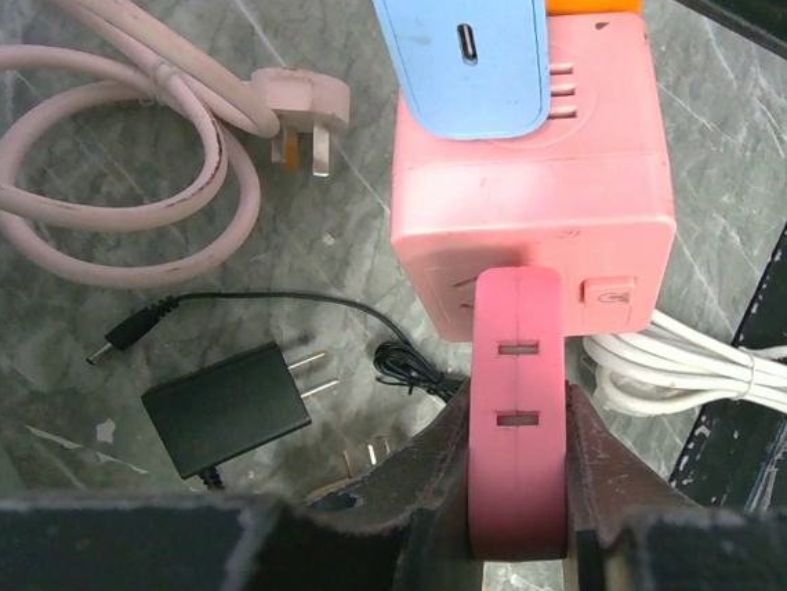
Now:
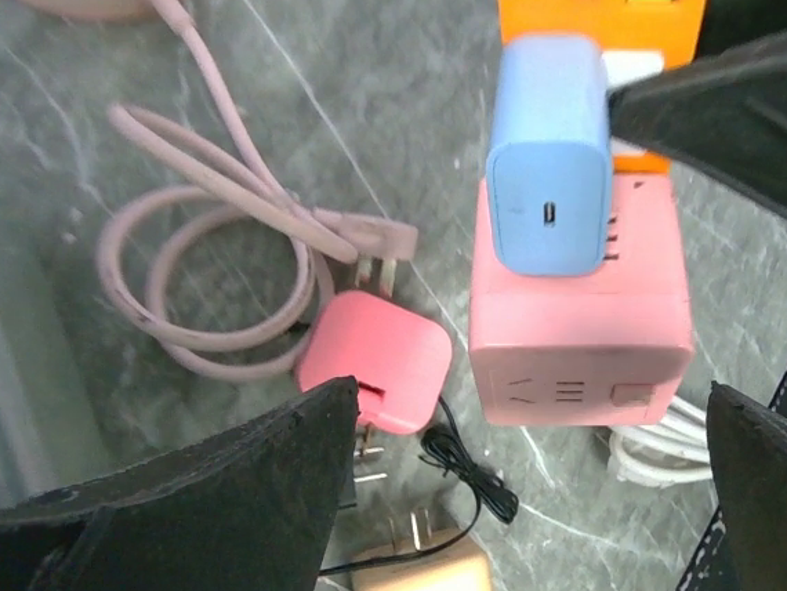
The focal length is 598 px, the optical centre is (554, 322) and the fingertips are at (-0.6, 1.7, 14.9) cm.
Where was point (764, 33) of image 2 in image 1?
out of view
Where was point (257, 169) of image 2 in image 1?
[122, 2]
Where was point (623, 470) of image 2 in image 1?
[610, 402]
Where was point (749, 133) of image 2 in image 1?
out of view
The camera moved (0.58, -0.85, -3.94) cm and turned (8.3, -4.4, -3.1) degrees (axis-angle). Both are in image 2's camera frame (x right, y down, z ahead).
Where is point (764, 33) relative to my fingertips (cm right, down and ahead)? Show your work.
Same point in image 1: out of view, so can't triangulate
Depth by eye ~ 17.9 cm
Right of the camera = (x - centre x) * depth / focal length = (764 - 554) * 17.9 / 598 = 6.3 cm
Down from the camera = (y - centre y) * depth / focal length = (33 - 322) * 17.9 / 598 = -8.7 cm
Offset = (right, down, depth) - fingertips = (6.3, -8.7, 17.9) - (-0.6, 1.7, 14.9) = (6.9, -10.4, 3.0) cm
Between the fingers? no
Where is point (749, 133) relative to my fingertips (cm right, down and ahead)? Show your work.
Same point in image 1: out of view, so can't triangulate
Depth by eye ~ 16.1 cm
Right of the camera = (x - centre x) * depth / focal length = (749 - 554) * 16.1 / 598 = 5.3 cm
Down from the camera = (y - centre y) * depth / focal length = (133 - 322) * 16.1 / 598 = -5.1 cm
Offset = (right, down, depth) - fingertips = (5.3, -5.1, 16.1) - (-0.6, 1.7, 14.9) = (5.9, -6.8, 1.2) cm
Between the fingers? no
